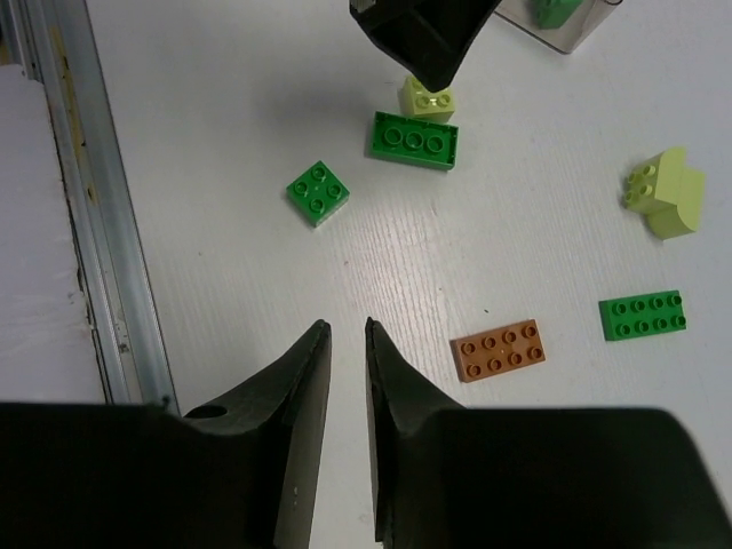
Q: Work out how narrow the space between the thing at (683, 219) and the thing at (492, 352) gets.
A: 12.7 cm
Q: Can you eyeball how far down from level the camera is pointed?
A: 80 deg
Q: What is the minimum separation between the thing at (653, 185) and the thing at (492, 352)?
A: 12.2 cm
